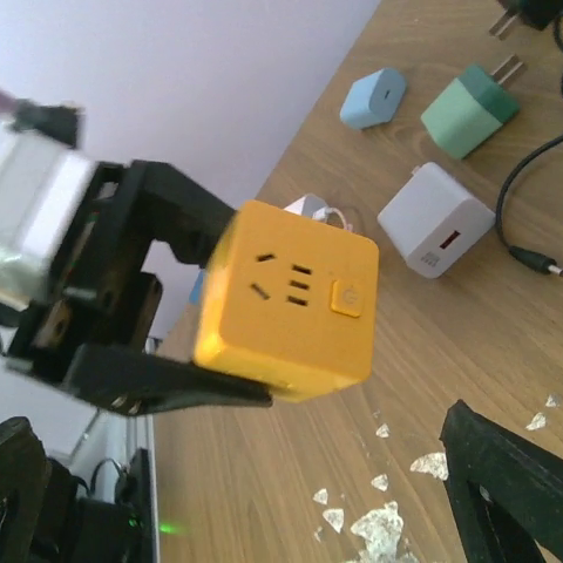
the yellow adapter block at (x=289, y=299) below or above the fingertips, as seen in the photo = Above
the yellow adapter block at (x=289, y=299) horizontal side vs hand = Right
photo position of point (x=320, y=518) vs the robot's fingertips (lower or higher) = Lower
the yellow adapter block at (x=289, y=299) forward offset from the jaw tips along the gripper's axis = 7.6 centimeters
